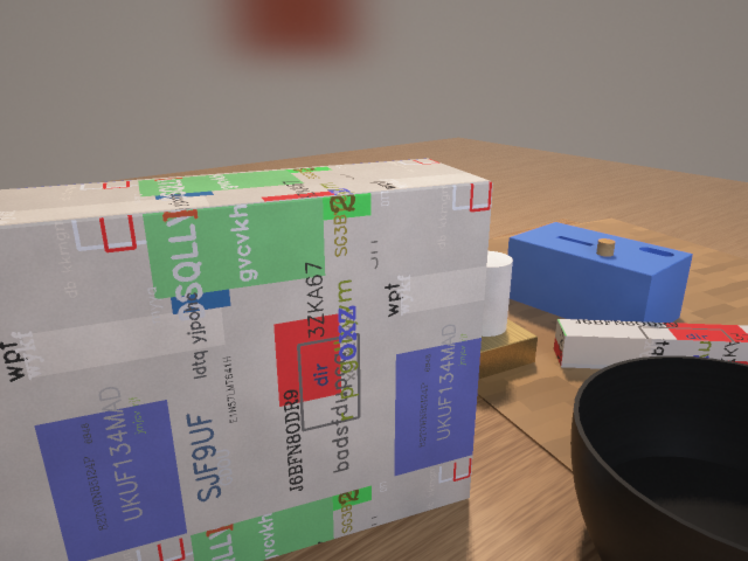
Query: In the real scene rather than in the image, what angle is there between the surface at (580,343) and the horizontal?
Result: 89°
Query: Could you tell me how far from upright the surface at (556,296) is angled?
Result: 0°
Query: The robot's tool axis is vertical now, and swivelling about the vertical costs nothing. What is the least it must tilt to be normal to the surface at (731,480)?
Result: 0°
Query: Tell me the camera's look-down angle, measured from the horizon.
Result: 22°
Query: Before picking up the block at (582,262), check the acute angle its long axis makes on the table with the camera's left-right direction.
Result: 48°
